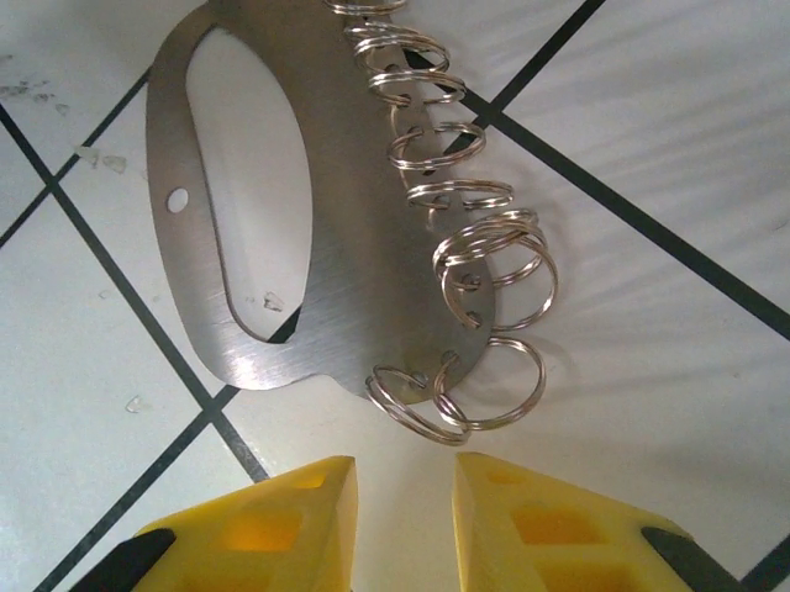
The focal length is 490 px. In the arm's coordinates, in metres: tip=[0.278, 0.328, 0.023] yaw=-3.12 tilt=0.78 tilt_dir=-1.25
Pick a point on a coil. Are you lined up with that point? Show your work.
Coil: pixel (500, 231)
Where the gripper would land, going straight down: (420, 476)
Offset right in the image: about 0.020 m
Offset up in the image: about 0.052 m
Image right, in the arm's axes = (cos(yaw), sin(yaw)) = (cos(-3.12), sin(-3.12)) = (-1.000, -0.022)
Image up, in the arm's axes = (-sin(yaw), cos(yaw)) = (0.022, -1.000)
Move = offset right * image right + offset up * image up = 0.020 * (-1.000, -0.022) + 0.052 * (0.022, -1.000) = (-0.019, -0.052) m
Target = tip + move = (0.278, 0.328) + (-0.019, -0.052) = (0.259, 0.276) m
Distance to move = sqrt((-0.019)^2 + (-0.052)^2) = 0.055 m
Lined up (within 0.02 m)? 0.055 >= 0.02, so no
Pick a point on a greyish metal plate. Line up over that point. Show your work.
Greyish metal plate: pixel (374, 308)
Where the gripper would land, going straight down: (420, 476)
Offset right in the image: about -0.010 m
Offset up in the image: about 0.037 m
Image right, in the arm's axes = (cos(yaw), sin(yaw)) = (cos(-3.12), sin(-3.12)) = (-1.000, -0.022)
Image up, in the arm's axes = (-sin(yaw), cos(yaw)) = (0.022, -1.000)
Move = offset right * image right + offset up * image up = -0.010 * (-1.000, -0.022) + 0.037 * (0.022, -1.000) = (0.011, -0.037) m
Target = tip + move = (0.278, 0.328) + (0.011, -0.037) = (0.289, 0.291) m
Distance to move = sqrt(0.011^2 + (-0.037)^2) = 0.039 m
Lined up before moving (within 0.02 m)? 0.039 >= 0.02, so no
